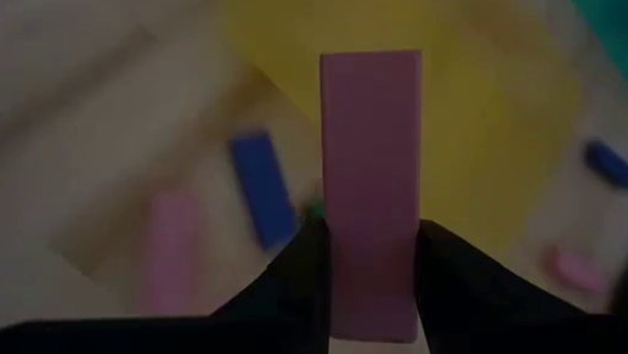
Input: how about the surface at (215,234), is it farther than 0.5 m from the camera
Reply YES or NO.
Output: NO
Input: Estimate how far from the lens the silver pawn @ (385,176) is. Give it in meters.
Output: I don't see the silver pawn anywhere in the frame.
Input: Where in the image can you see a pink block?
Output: (369,175)
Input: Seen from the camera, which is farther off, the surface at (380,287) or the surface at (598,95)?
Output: That would be the surface at (598,95).
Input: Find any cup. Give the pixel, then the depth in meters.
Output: I can't see the cup here.
